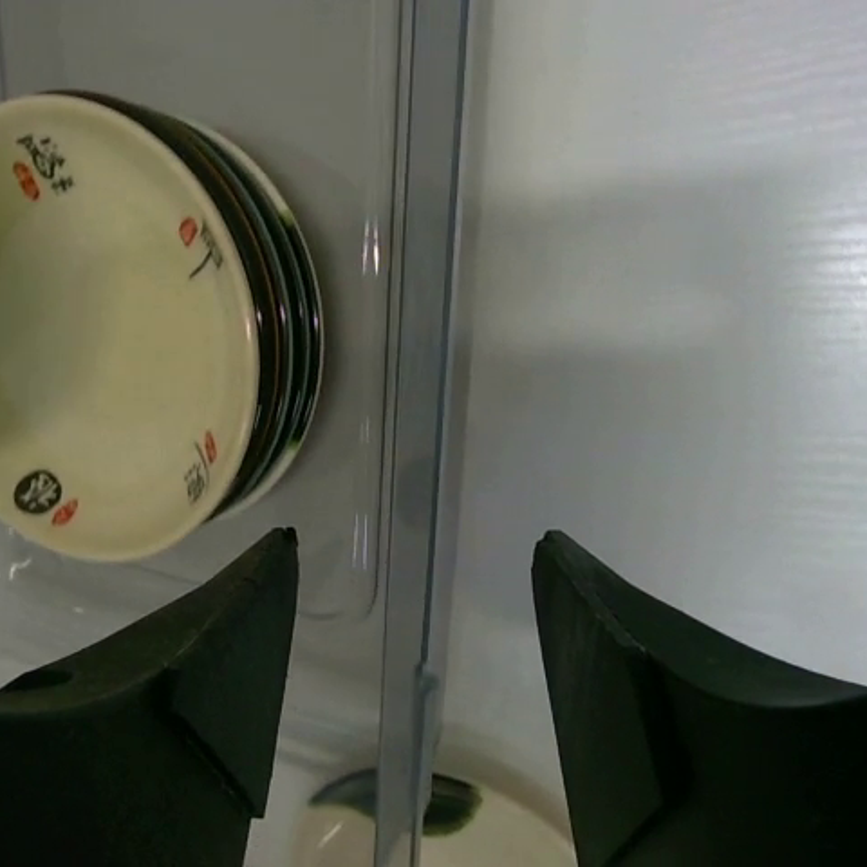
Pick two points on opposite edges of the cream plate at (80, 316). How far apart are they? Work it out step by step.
Physical size ≈ 14.3 cm
Opposite edges: (20, 100), (139, 555)
Size in pixels = √((139 - 20)² + (555 - 100)²) = 470 px
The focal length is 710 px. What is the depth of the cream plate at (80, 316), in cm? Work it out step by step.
Depth = focal length × physical size / size in pixels = 710 × 14.3 / 470 = 21.6 cm
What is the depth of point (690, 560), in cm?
22.0
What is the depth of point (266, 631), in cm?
11.7
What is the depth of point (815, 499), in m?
0.20
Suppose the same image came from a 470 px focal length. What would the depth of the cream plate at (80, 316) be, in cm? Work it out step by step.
Depth = focal length × physical size / size in pixels = 470 × 14.3 / 470 = 14.3 cm
